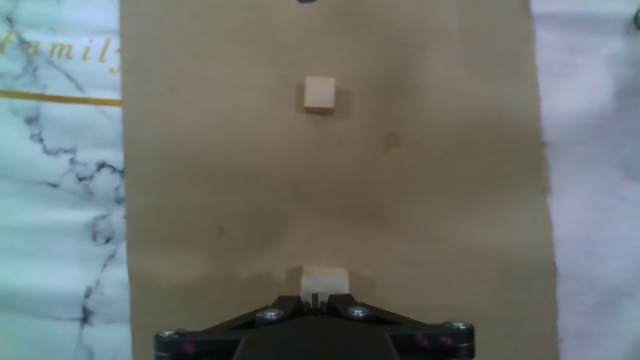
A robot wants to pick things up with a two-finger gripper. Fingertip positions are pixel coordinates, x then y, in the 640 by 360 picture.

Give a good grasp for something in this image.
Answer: [[290, 96], [349, 97]]

